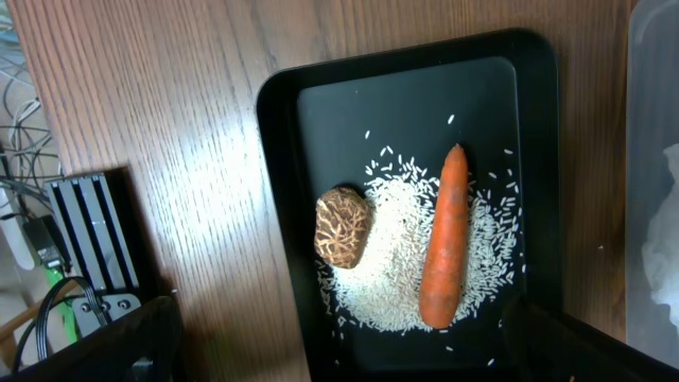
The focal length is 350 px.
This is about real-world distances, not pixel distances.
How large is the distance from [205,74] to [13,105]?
1.047m

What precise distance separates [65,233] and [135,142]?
4.12 inches

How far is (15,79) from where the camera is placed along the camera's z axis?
910 millimetres

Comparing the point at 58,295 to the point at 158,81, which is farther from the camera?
the point at 58,295

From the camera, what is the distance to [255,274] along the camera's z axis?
0.305 meters

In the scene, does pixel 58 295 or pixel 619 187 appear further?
pixel 58 295

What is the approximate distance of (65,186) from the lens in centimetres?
28.9

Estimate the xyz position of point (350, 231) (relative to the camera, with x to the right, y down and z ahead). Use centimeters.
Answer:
(0.6, 2.9, 25.3)

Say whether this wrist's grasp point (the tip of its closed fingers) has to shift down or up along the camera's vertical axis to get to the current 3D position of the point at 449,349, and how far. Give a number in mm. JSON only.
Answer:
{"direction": "down", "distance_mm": 100}

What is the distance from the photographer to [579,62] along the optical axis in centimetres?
22.8

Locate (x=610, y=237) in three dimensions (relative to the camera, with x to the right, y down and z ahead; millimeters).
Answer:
(199, 33, 253)

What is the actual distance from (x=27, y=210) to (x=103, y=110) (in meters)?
1.067

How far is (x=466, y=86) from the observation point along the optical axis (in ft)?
0.786

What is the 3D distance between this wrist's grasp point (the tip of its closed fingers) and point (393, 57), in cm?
17.3

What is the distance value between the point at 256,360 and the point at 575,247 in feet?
0.965

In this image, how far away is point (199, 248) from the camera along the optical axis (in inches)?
12.08

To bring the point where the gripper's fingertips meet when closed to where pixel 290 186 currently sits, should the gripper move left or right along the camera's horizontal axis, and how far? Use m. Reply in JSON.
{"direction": "left", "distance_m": 0.039}

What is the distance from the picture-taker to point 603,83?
0.229m

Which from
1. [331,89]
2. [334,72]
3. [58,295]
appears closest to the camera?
[334,72]

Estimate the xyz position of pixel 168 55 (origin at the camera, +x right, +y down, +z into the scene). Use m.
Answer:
(-0.137, -0.107, 0.269)

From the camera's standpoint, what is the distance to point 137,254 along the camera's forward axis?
0.303 meters

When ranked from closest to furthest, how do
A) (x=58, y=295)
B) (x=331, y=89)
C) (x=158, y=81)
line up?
1. (x=331, y=89)
2. (x=158, y=81)
3. (x=58, y=295)

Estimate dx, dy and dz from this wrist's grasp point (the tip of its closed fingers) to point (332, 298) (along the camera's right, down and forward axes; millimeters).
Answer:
(-7, 58, 200)

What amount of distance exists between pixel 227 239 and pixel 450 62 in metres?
0.227

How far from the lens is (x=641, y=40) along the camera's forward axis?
0.718 ft

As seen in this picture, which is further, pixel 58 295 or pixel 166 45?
pixel 58 295

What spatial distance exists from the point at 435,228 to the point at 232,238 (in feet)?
0.560
